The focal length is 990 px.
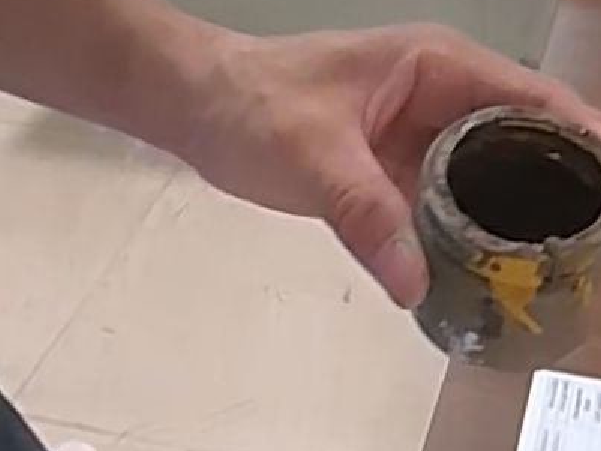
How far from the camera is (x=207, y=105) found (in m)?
0.318

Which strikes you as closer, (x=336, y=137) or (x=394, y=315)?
(x=336, y=137)

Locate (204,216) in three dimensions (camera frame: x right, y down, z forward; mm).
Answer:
(-201, -19, 2113)

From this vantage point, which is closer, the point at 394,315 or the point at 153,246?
the point at 394,315

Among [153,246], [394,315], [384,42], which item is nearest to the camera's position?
[384,42]

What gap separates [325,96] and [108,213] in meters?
1.906

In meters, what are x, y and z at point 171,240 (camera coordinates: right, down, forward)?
(-0.266, 0.031, 2.086)

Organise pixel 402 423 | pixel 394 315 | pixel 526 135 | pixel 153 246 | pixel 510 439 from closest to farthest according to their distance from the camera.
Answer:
pixel 526 135
pixel 510 439
pixel 402 423
pixel 394 315
pixel 153 246

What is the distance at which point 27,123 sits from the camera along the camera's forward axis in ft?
7.540

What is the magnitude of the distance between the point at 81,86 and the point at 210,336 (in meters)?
1.552

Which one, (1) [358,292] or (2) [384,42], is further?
(1) [358,292]

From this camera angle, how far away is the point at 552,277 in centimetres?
24.5

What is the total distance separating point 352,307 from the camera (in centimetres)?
188.5

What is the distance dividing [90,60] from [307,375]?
4.781 ft

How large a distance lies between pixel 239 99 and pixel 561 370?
353mm

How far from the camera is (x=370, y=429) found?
65.44 inches

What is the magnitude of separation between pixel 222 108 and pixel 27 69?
0.345 ft

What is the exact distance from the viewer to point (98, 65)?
35.9 centimetres

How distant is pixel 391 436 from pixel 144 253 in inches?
27.62

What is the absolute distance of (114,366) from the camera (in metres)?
1.852

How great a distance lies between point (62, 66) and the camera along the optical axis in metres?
0.369

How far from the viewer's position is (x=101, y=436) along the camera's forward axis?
1710mm

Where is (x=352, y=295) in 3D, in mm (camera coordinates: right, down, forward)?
(101, 135, 1899)
